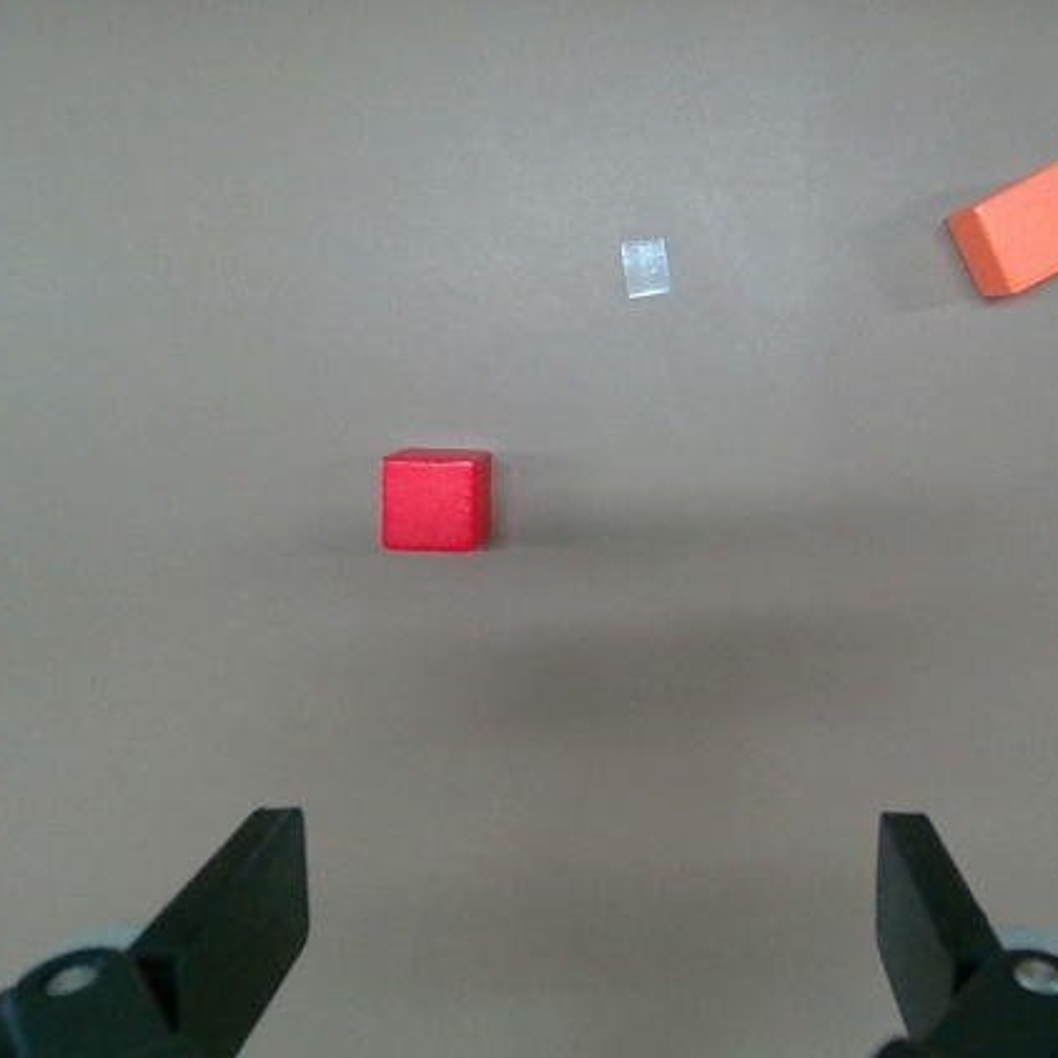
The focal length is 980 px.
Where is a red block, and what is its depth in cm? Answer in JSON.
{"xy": [434, 497], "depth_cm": 49.3}
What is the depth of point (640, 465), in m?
0.545
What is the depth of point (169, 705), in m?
0.562
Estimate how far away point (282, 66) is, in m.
0.516
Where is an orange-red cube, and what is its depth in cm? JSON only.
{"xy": [1021, 231], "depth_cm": 47.8}
